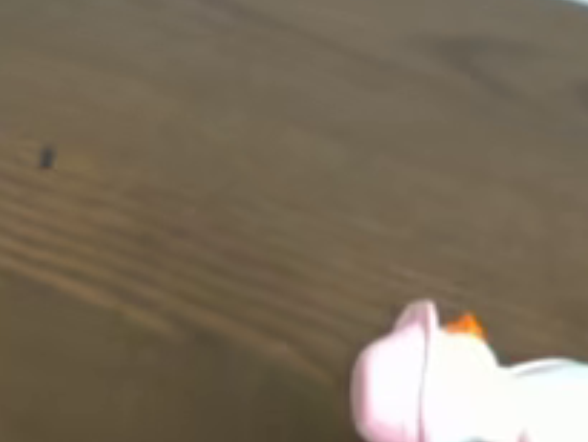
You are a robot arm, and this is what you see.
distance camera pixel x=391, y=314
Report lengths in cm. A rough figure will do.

roughly 40 centimeters

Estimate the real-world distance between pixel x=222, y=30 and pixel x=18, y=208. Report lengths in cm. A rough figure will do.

roughly 17 centimeters

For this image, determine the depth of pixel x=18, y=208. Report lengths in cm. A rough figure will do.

roughly 42 centimeters

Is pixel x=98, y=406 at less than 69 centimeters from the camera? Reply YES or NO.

YES

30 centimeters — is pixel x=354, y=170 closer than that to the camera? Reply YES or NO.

NO

